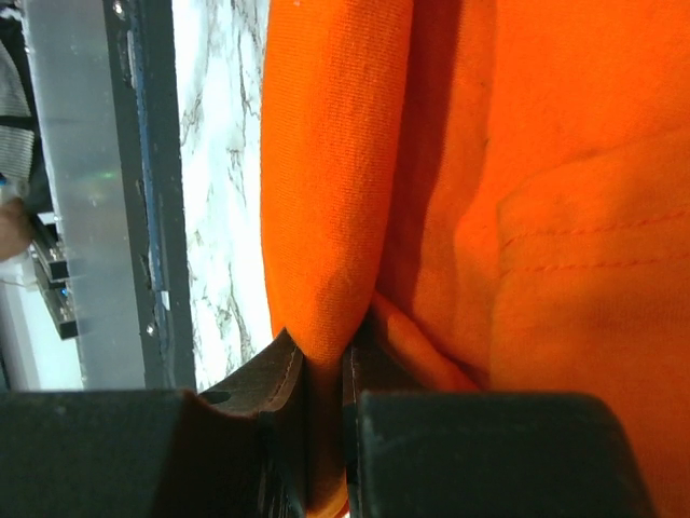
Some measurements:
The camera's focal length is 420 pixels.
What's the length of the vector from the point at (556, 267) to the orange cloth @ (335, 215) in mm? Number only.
49
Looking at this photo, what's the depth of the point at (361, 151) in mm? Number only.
96
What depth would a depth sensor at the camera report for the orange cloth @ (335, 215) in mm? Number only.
99
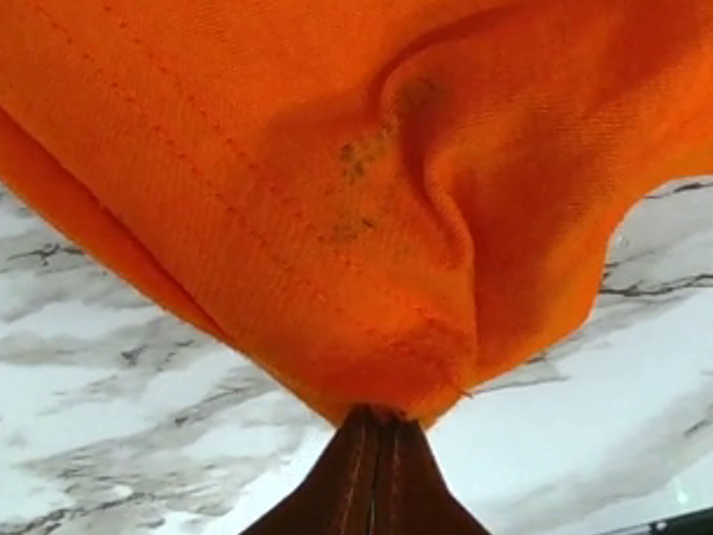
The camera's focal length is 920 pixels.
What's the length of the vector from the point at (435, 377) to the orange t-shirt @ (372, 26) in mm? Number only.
60
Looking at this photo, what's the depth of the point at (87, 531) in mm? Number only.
224
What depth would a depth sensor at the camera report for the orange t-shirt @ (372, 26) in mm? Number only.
132
